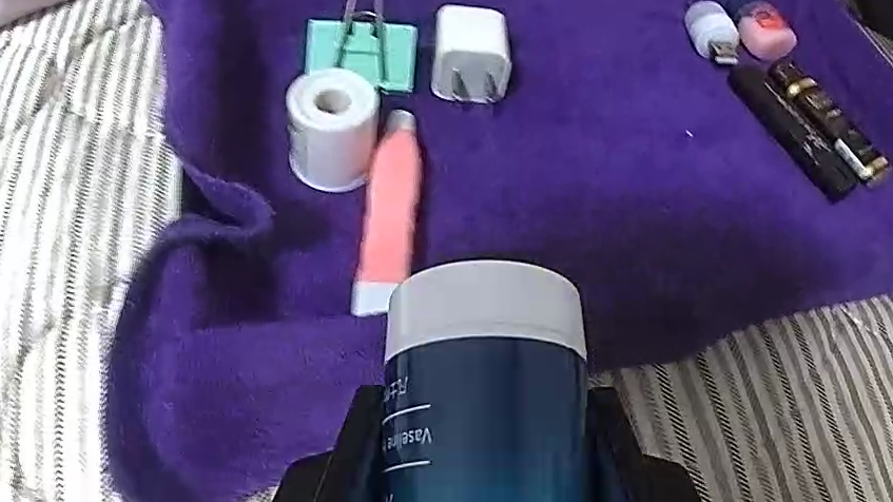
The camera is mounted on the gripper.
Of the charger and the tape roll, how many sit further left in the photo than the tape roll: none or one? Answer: none
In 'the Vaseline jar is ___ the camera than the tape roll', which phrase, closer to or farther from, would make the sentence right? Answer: closer to
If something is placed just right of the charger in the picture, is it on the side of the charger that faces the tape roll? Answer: no
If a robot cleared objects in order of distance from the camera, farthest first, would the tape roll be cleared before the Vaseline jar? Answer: yes
